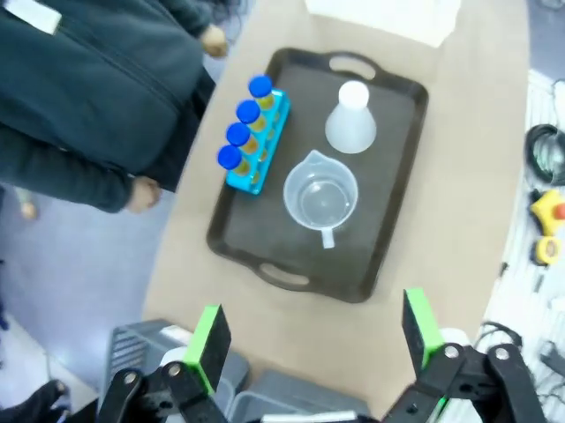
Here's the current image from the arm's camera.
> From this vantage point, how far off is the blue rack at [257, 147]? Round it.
0.49m.
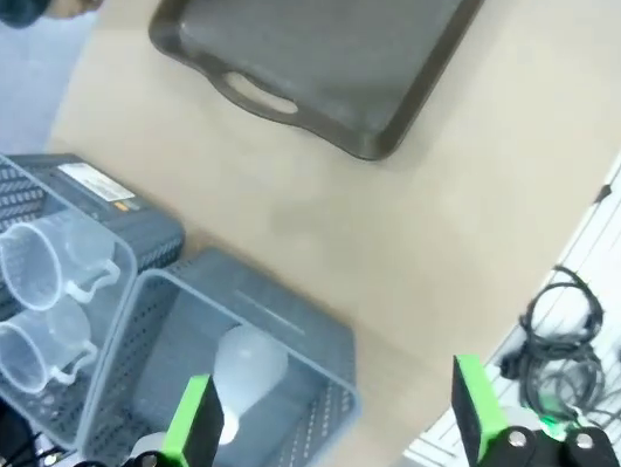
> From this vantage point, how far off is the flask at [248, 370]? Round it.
0.41m.
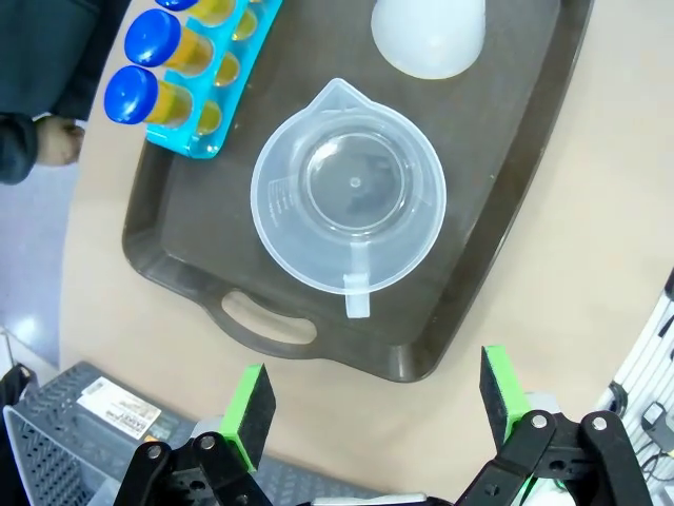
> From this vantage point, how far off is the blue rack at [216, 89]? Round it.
0.24m.
